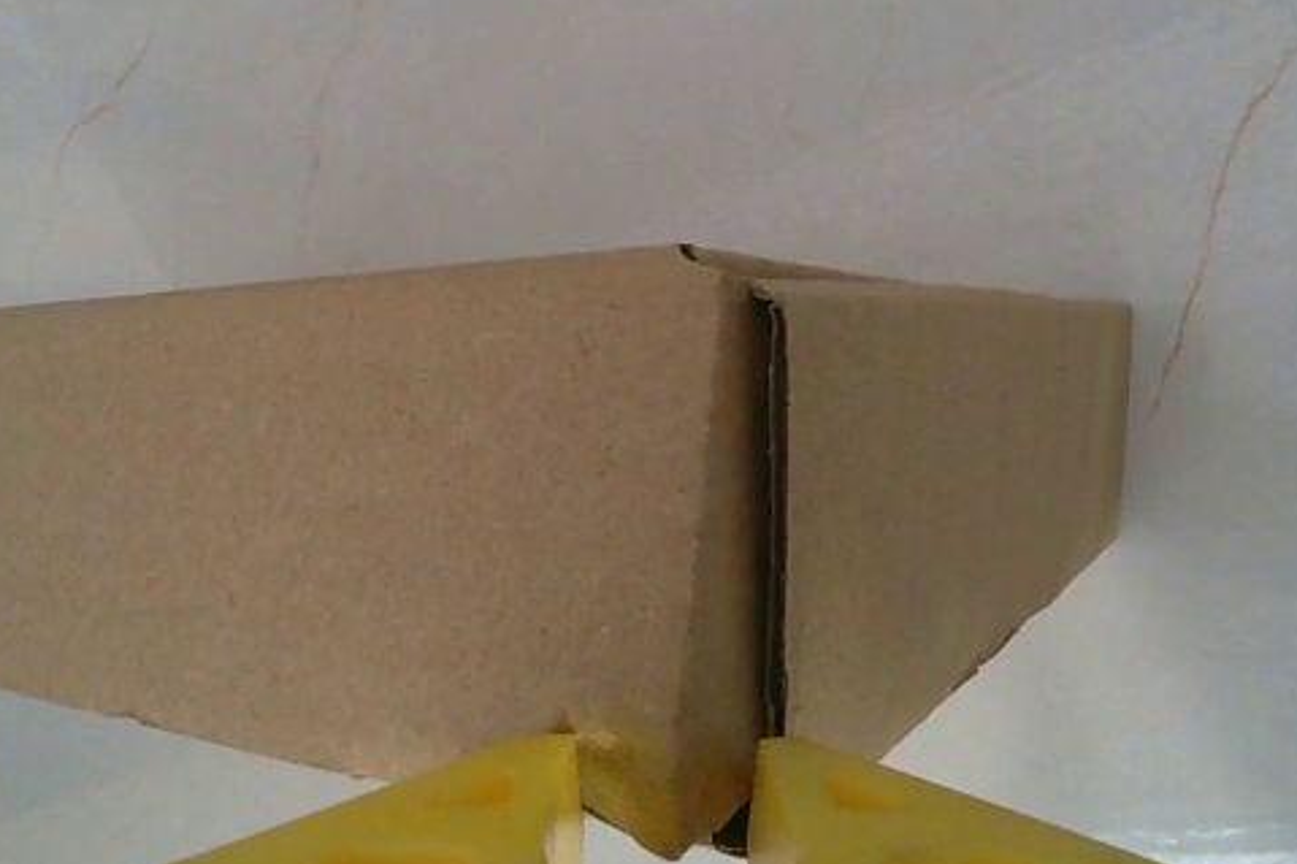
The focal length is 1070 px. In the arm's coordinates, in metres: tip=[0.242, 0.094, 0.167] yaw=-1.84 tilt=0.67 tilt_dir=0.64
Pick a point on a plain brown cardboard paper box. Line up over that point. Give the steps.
Plain brown cardboard paper box: pixel (670, 502)
Going straight down, the gripper lands at: (676, 786)
Offset right in the picture ≈ -0.002 m
Offset up in the picture ≈ 0.025 m
Picture right, in the arm's axes = (cos(yaw), sin(yaw)) = (cos(-1.84), sin(-1.84)) = (-0.266, -0.964)
Picture up, in the arm's axes = (-sin(yaw), cos(yaw)) = (0.964, -0.266)
Move = offset right · picture right + offset up · picture up = -0.002 · (-0.266, -0.964) + 0.025 · (0.964, -0.266) = (0.025, -0.005) m
Goal = tip + move = (0.242, 0.094) + (0.025, -0.005) = (0.267, 0.089) m
Length of the move = √(0.025² + (-0.005)²) = 0.025 m
Lined up to begin with (within 0.02 m)? 0.025 ≥ 0.02, so no
